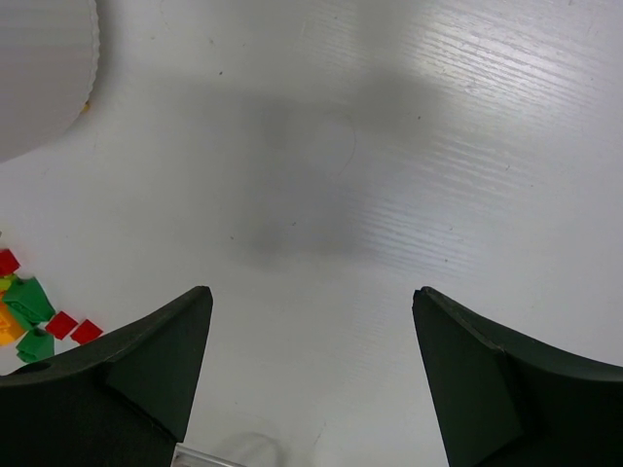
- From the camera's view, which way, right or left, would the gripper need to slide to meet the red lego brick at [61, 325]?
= left
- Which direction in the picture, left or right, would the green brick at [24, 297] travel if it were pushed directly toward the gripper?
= right
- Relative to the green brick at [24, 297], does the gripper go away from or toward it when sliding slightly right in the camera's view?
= away from
